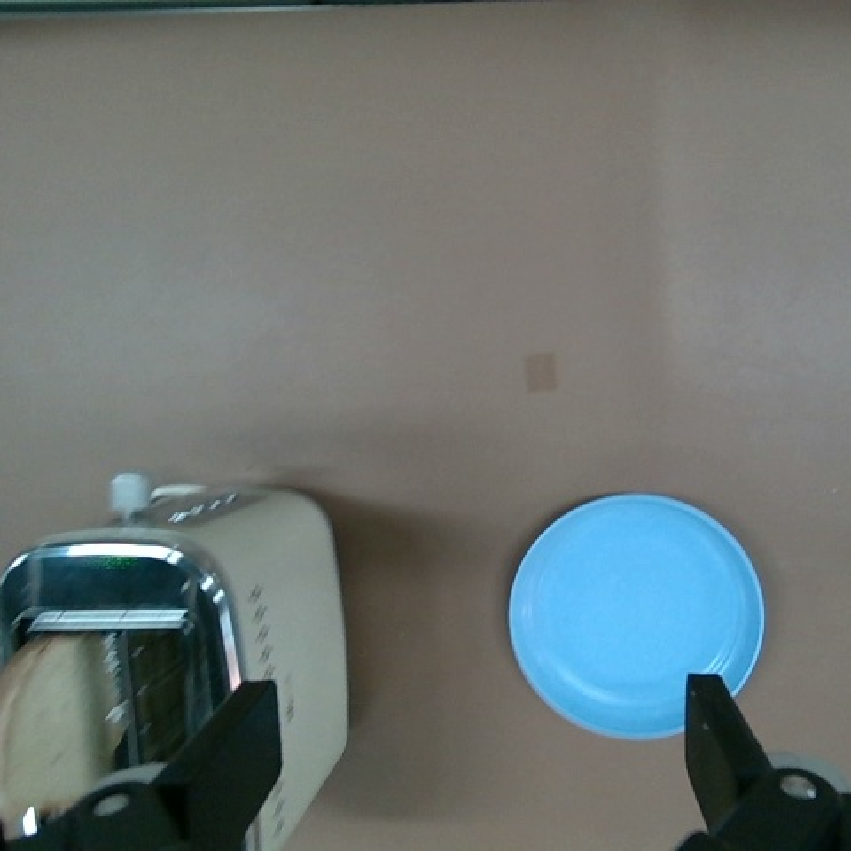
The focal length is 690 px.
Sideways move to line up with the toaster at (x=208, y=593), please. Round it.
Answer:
left by 18cm
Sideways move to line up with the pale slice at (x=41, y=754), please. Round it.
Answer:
left by 27cm
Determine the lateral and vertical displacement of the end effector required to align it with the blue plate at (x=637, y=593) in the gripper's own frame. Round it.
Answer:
right by 10cm; down by 10cm
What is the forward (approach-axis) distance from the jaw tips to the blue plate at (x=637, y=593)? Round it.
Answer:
38cm
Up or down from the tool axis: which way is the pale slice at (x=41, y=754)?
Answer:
down
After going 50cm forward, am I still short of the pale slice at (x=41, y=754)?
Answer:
no
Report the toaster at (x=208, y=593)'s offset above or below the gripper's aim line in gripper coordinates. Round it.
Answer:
down by 5cm
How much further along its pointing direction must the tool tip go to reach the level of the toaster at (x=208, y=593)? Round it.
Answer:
23cm
